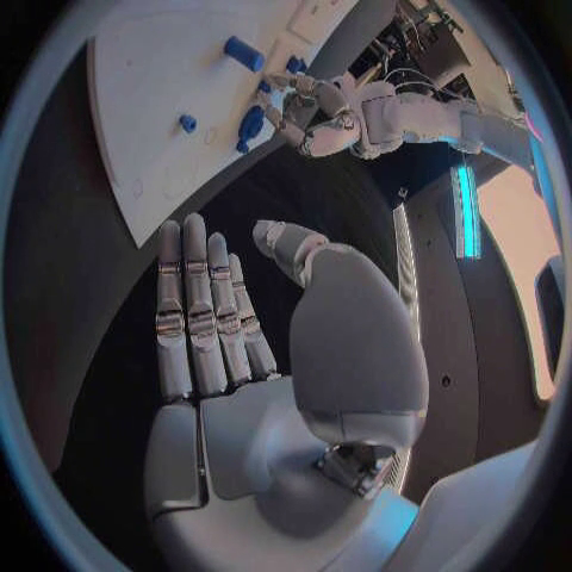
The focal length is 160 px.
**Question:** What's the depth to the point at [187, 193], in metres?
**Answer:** 0.216 metres

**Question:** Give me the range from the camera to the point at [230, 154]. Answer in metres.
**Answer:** 0.255 metres

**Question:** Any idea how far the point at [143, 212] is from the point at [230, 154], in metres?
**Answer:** 0.183 metres

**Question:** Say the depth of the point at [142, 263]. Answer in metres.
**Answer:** 0.217 metres

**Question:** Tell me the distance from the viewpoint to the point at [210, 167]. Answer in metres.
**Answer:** 0.227 metres

